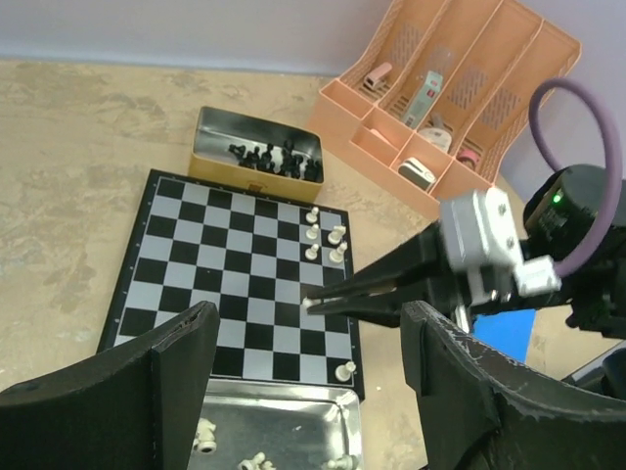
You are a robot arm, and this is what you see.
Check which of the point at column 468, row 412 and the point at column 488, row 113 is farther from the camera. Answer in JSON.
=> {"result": "point at column 488, row 113"}
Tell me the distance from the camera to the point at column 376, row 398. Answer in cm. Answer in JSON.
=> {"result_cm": 49.6}
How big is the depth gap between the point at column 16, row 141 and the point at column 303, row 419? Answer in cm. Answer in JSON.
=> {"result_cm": 9.1}
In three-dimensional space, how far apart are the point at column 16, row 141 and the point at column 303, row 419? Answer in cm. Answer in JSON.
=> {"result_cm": 48.5}
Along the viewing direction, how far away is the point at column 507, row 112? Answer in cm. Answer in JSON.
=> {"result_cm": 83.3}
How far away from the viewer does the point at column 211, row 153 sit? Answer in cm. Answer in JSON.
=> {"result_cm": 63.9}
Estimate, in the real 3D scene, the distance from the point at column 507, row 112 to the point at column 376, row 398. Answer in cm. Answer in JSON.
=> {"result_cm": 64.3}
